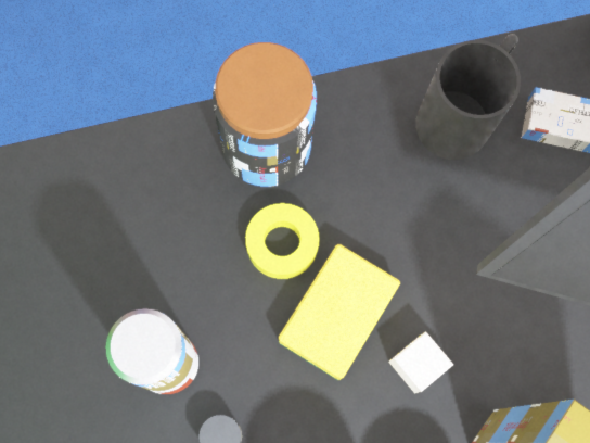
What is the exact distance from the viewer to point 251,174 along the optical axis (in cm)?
69.7

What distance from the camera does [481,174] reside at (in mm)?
739

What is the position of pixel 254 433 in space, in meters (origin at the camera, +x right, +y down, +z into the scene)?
(-0.034, 0.179, 0.674)

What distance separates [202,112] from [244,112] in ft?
0.480

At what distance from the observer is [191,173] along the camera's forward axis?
73.3 cm

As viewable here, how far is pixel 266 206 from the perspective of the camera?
0.726m

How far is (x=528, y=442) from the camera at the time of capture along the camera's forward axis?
0.525 meters

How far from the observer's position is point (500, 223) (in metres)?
0.727

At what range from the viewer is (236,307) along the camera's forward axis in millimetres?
702

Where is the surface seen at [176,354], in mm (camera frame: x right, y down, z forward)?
(-83, 93, 559)

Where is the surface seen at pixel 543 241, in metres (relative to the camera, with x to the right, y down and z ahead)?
(0.146, 0.012, 0.475)

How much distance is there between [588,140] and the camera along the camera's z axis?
2.380 feet

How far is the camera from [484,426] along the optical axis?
2.215 ft
